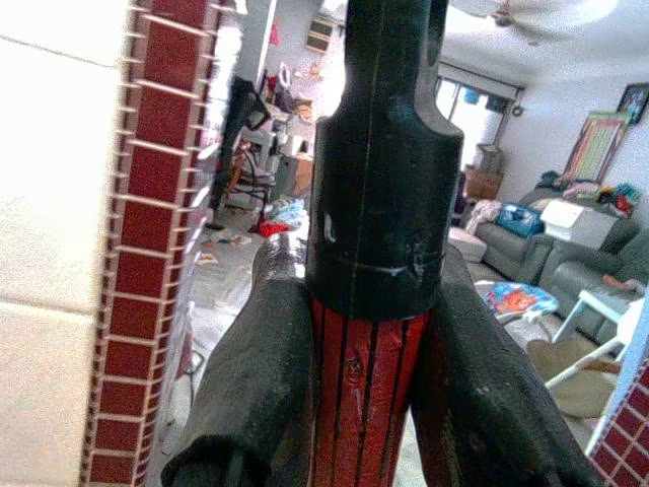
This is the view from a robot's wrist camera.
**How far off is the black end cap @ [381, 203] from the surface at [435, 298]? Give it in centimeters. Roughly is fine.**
2 cm

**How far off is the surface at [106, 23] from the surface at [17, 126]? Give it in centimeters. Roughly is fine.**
10 cm

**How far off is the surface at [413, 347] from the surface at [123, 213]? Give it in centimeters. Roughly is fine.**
30 cm

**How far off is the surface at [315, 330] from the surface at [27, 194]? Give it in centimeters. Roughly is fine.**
33 cm

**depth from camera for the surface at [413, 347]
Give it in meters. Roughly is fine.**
I'd estimate 0.07 m.

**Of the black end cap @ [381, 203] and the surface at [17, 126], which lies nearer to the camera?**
The black end cap @ [381, 203], by the look of it.

